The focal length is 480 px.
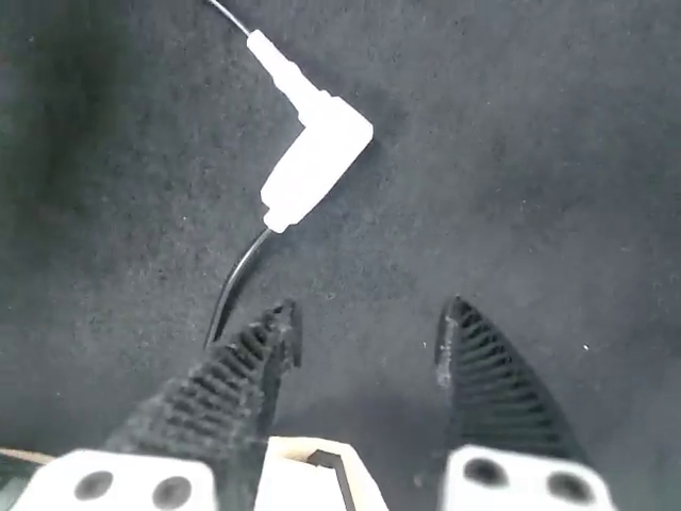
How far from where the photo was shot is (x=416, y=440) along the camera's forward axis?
9.53 inches

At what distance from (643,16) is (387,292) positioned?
0.15 metres

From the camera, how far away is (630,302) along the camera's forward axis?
0.730ft

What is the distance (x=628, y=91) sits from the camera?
198 mm

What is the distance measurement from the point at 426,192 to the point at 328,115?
5.8 centimetres

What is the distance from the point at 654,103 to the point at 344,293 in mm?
152

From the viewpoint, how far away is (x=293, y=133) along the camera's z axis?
202 mm

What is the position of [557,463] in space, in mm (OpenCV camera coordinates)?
(35, 34, 76)

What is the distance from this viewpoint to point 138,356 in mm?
228

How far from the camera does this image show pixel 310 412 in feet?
0.78

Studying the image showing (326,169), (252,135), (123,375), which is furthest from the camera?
(123,375)

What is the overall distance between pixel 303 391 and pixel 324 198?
95mm

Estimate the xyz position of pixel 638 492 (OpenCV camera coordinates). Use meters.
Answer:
(0.160, 0.128, 0.253)

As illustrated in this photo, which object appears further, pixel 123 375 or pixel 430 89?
pixel 123 375

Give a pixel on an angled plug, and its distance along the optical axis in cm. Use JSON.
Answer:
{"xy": [315, 160], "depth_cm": 17.9}

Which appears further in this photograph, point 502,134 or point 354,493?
point 354,493

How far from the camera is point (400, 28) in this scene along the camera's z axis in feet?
0.63

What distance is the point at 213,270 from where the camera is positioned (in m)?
0.22
